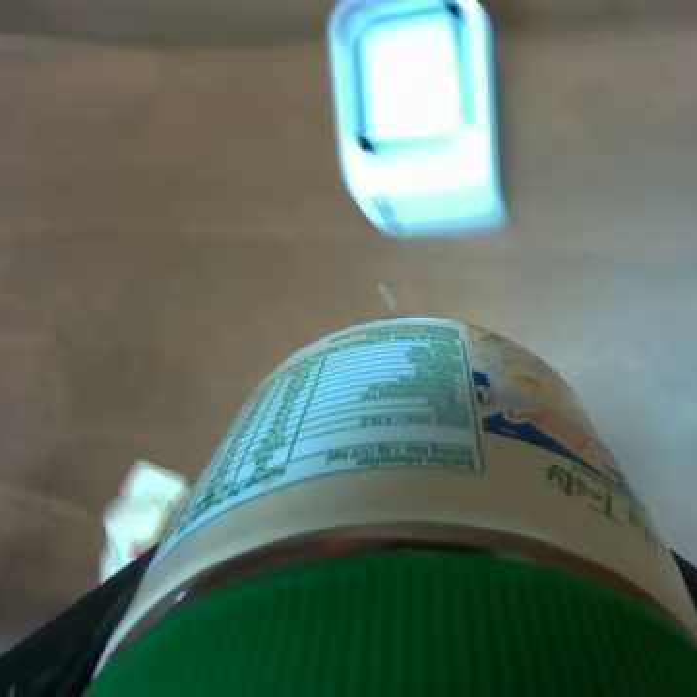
the green lid at (386, 622) sideways correction (cm; use signs: + is right):
-0.3
measured depth of the green lid at (386, 622) (cm):
5.3
